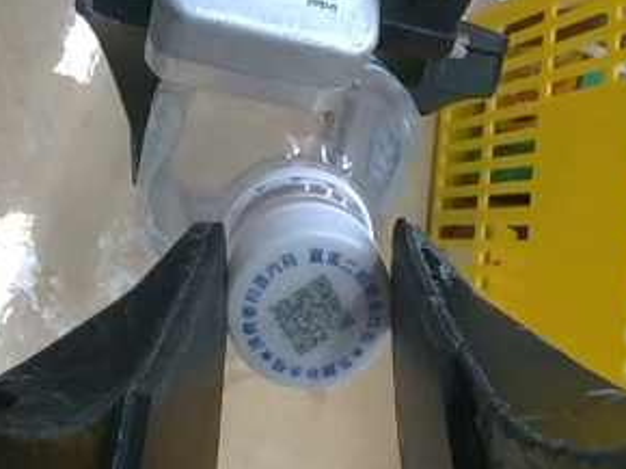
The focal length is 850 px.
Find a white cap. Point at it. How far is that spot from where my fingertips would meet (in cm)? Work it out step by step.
Where the fingertips would meet: pixel (309, 243), depth ≈ 14.9 cm
White cap: pixel (307, 273), depth ≈ 13.6 cm
Ahead = object depth − fingertip depth = 13.6 − 14.9 = -1.3 cm
Right of the fingertips ≈ 0.0 cm
Down from the fingertips ≈ 0.3 cm
Straight-line distance = √(ahead² + right² + down²) = √((-1.3)² + 0.0² + 0.3²) = 1.3 cm
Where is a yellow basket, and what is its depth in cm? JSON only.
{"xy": [555, 182], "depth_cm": 44.5}
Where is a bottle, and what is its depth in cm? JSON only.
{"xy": [303, 182], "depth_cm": 14.8}
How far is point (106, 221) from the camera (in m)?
0.460
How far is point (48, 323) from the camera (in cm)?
44.2
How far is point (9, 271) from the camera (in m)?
0.434
